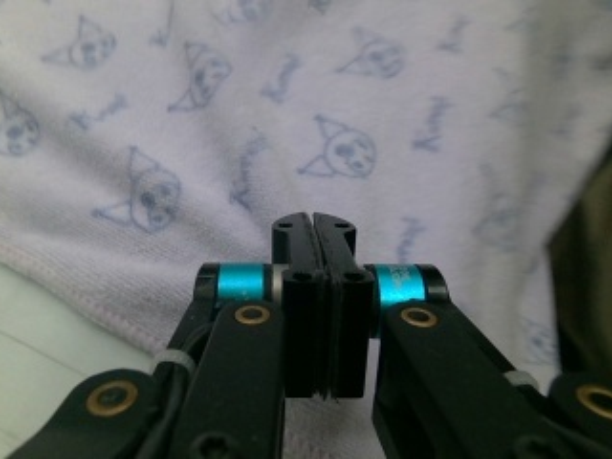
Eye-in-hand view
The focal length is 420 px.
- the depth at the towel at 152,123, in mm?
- I'd estimate 146 millimeters.
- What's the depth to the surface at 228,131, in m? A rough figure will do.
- Around 0.15 meters.
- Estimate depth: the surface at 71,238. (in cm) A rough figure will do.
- It's 13 centimeters away.
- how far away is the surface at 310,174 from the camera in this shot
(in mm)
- I'd say 146 millimeters.
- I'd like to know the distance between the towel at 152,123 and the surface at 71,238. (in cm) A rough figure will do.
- Close to 5 centimeters.
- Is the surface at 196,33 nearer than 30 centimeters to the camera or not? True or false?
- true
